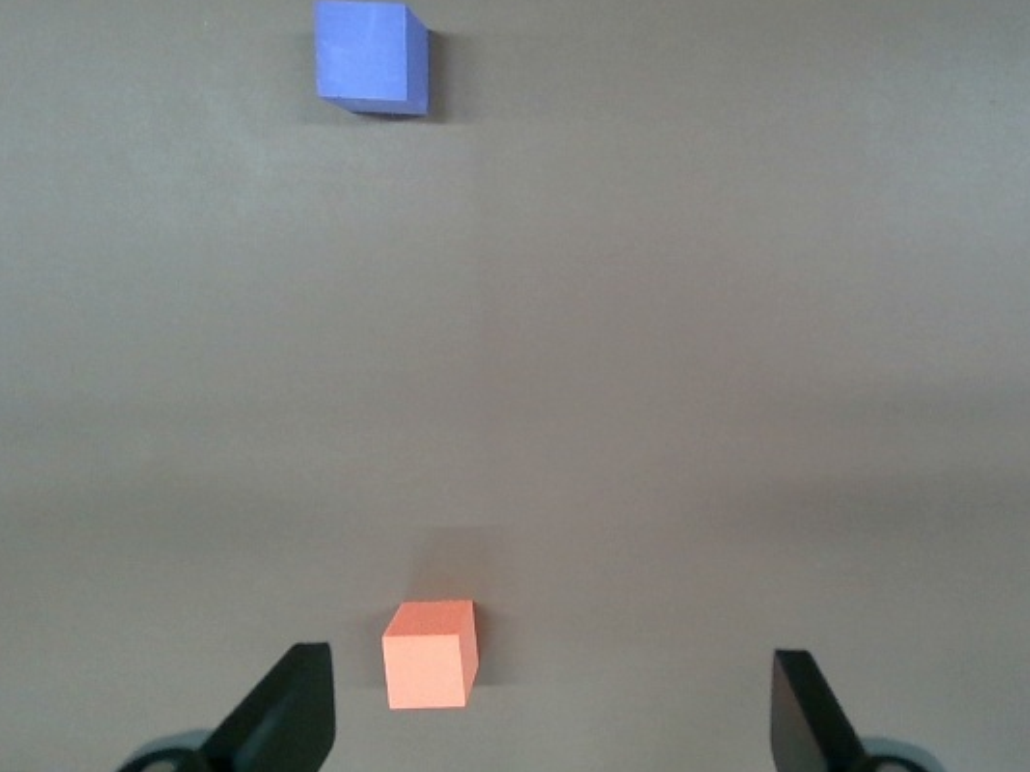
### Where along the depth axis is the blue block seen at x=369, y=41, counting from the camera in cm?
48.4 centimetres

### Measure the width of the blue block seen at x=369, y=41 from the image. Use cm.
7.3 centimetres

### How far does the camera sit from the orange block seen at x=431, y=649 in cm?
57.7 centimetres

